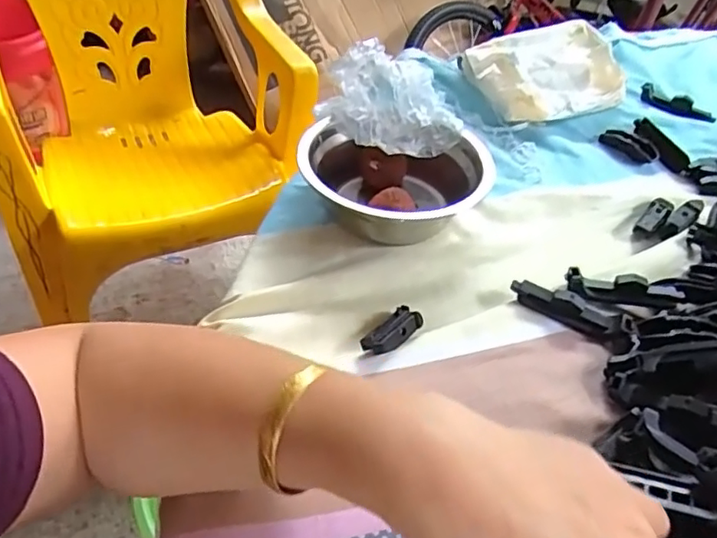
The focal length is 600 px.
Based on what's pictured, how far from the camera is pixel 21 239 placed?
1.040 metres

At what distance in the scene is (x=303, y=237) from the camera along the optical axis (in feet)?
1.389

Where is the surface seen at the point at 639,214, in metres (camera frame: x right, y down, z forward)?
(0.221, -0.042, 0.471)

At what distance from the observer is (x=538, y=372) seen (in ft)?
1.159

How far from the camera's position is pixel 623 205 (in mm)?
480

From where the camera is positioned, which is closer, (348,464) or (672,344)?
(348,464)

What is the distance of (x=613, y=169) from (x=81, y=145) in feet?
3.543

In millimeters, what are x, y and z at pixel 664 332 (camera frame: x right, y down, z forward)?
(179, 38, 352)

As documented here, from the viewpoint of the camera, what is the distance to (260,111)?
130.6 cm

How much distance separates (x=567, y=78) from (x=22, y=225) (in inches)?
35.34

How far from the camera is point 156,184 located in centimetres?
123.7

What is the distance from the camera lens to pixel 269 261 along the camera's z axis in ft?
1.331

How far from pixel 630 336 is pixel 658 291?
45 mm

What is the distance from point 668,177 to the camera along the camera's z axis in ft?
1.710

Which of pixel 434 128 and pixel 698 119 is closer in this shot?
pixel 434 128

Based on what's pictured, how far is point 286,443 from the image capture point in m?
0.224

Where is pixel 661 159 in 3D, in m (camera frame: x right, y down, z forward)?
(0.270, -0.098, 0.533)

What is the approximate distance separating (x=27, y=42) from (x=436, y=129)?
1.561 m

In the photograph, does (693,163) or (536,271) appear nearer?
(536,271)

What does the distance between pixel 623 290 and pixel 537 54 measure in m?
0.291

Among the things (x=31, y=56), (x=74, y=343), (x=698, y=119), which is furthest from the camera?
(x=31, y=56)

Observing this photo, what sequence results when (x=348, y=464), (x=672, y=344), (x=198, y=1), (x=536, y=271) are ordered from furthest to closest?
1. (x=198, y=1)
2. (x=536, y=271)
3. (x=672, y=344)
4. (x=348, y=464)

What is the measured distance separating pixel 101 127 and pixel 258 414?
123.7cm
